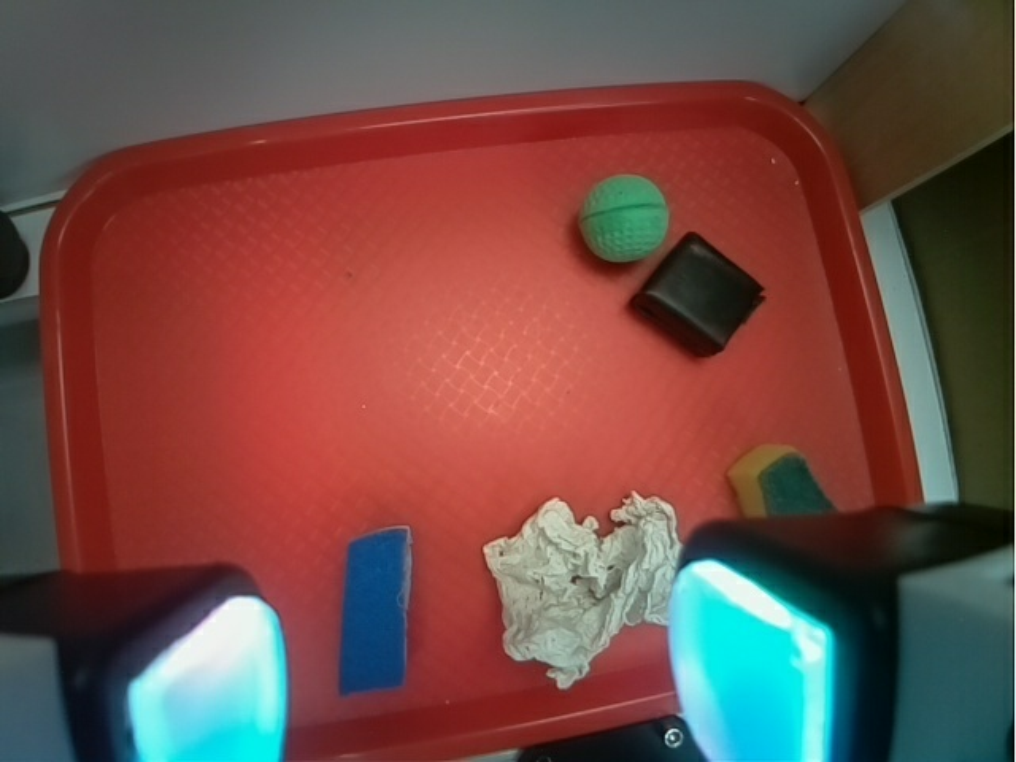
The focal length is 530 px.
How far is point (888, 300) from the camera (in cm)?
29.5
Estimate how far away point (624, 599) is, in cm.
24.5
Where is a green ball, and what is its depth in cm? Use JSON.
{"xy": [626, 215], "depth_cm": 25.1}
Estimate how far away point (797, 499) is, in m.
0.258
